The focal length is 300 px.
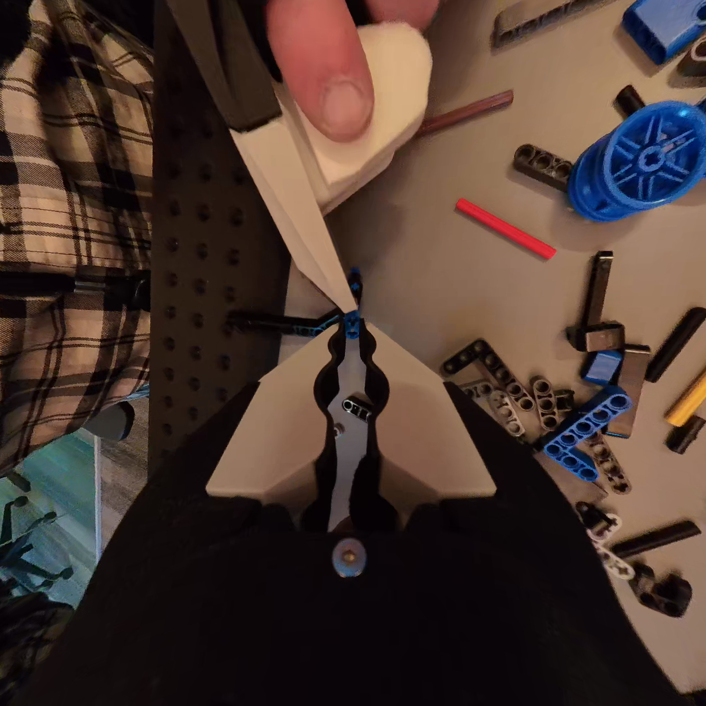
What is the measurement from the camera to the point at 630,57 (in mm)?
110

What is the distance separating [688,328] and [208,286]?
0.227 metres

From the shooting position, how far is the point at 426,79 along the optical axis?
8.8 cm

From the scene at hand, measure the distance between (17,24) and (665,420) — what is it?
348 millimetres

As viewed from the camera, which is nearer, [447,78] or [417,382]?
[417,382]

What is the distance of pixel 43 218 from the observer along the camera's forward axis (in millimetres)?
157

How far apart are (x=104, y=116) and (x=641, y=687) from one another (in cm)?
29.9

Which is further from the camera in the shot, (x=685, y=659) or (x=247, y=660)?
(x=685, y=659)

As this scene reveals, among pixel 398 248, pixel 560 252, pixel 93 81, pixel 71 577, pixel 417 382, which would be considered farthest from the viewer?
pixel 71 577

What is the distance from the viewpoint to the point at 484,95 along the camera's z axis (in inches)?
5.07

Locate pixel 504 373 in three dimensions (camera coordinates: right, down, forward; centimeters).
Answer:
(7.1, 1.0, 13.8)

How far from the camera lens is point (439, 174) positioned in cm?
14.0

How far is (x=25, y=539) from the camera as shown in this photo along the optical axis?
2221 millimetres

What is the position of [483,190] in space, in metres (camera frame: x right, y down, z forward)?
(0.059, -0.074, 0.134)

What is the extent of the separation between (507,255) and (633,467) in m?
0.106

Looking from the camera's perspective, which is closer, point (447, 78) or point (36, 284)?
point (447, 78)

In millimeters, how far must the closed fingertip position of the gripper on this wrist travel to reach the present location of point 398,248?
45

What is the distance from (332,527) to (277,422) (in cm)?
15.0

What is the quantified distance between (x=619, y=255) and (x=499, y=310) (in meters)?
0.047

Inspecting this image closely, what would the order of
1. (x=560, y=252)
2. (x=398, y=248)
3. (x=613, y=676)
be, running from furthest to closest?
(x=398, y=248) > (x=560, y=252) > (x=613, y=676)

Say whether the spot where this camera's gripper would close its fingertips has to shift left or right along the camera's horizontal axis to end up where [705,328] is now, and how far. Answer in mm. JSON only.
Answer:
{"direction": "right", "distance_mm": 133}

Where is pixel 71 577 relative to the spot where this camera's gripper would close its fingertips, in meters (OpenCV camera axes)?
(-2.012, 1.624, 1.967)

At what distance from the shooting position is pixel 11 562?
6.752 feet

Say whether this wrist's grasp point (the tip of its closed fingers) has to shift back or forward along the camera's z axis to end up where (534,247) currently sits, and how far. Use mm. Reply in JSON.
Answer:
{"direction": "back", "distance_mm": 26}

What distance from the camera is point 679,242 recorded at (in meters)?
0.112

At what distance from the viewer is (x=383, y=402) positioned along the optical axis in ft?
0.316

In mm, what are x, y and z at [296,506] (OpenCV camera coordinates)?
(-13, 36, 70)
